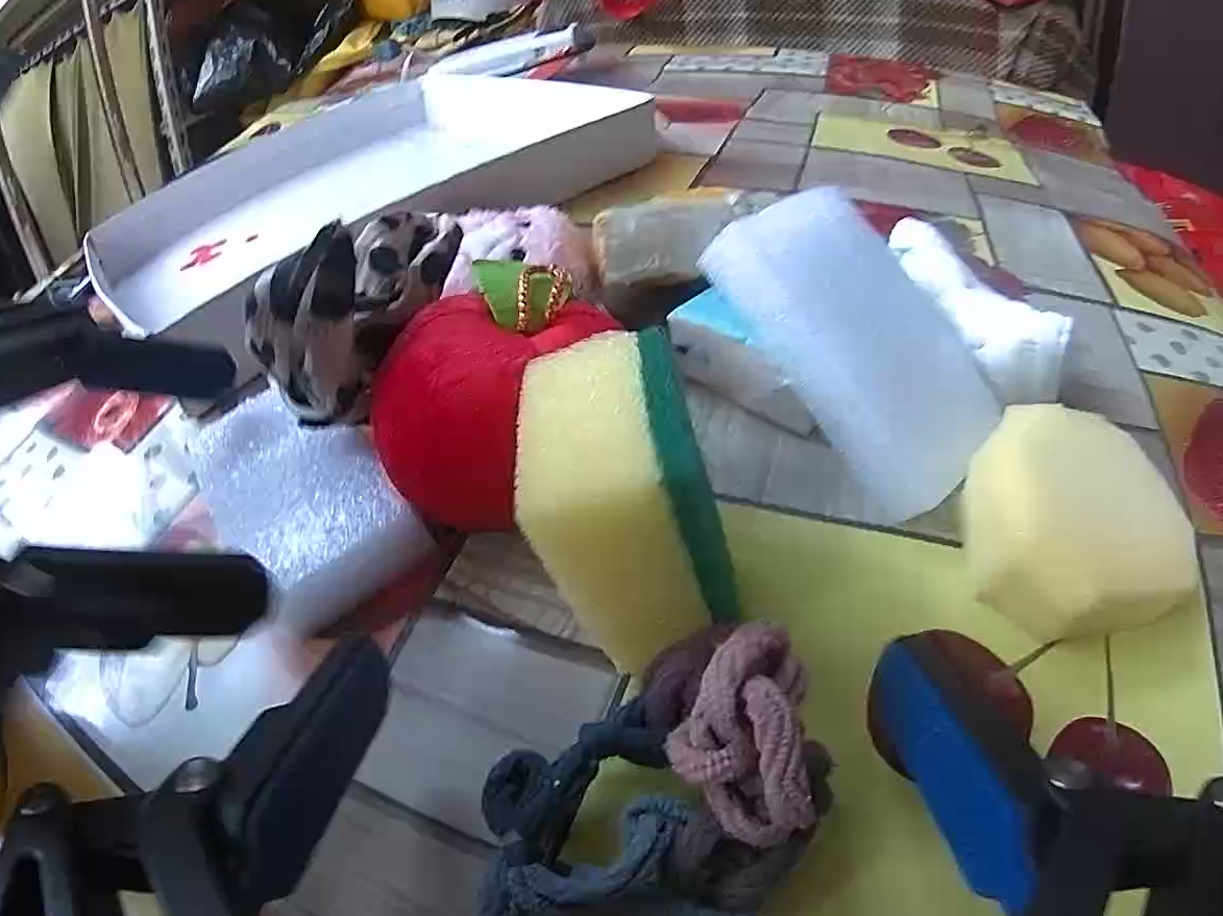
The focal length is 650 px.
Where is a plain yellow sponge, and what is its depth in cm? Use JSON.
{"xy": [595, 513], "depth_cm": 9.6}
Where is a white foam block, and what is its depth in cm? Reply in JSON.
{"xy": [874, 359], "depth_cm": 15.2}
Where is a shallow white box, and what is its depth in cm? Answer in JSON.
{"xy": [457, 142], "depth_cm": 41.0}
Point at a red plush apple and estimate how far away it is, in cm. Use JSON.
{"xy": [450, 381], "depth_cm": 13.9}
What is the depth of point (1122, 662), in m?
0.122
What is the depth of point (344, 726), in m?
0.086
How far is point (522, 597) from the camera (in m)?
0.152
